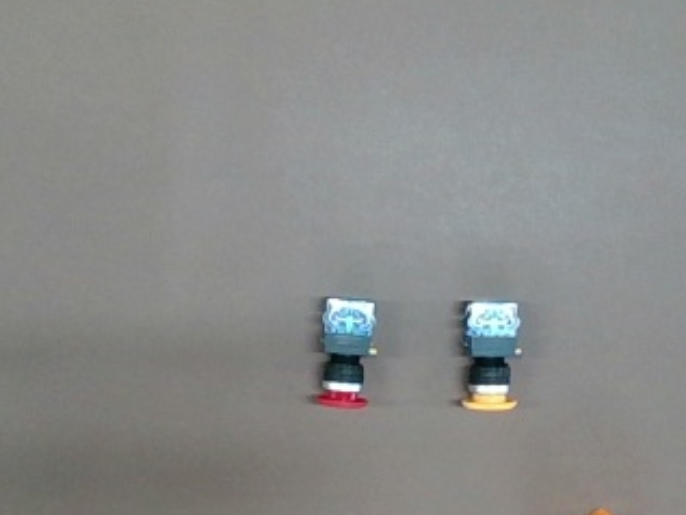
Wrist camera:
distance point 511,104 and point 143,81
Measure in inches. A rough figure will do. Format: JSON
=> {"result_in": 10}
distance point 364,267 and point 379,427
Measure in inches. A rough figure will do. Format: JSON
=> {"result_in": 5}
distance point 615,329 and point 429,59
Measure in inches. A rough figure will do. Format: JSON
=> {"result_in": 9}
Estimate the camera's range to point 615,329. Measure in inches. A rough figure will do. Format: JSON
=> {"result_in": 24}
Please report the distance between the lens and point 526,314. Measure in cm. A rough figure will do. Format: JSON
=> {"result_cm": 61}
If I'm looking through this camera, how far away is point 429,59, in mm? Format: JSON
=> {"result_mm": 601}
